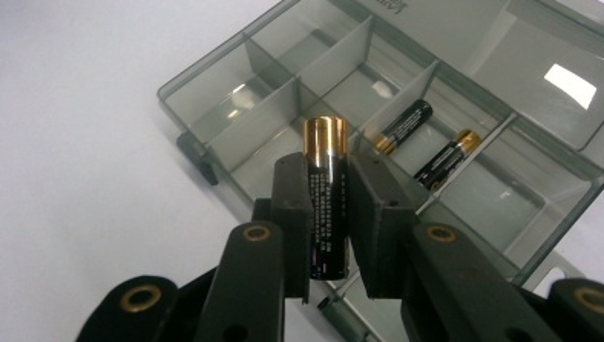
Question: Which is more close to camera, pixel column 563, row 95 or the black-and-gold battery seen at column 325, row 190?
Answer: Pretty sure it's the black-and-gold battery seen at column 325, row 190.

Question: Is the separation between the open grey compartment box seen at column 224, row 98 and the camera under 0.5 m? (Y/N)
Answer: Y

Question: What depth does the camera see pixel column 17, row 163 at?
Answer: Estimated at 0.221 m.

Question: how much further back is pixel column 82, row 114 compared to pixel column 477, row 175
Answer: Close to 0.034 m.

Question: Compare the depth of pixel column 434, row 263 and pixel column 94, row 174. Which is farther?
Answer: Pixel column 94, row 174 is further away.

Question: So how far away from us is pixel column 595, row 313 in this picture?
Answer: 0.055 m, roughly.

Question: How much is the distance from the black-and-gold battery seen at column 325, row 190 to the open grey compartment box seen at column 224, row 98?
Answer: It's about 0.151 m.

